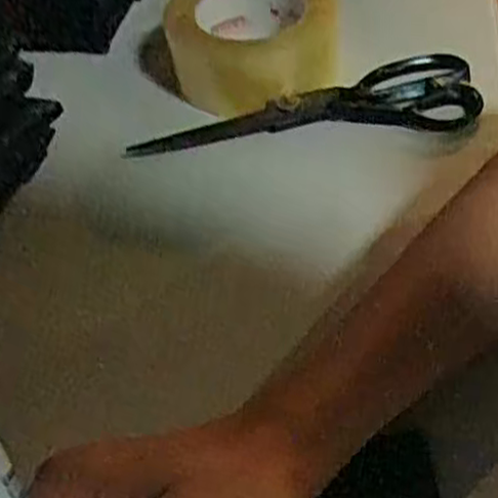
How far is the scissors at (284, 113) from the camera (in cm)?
48.0
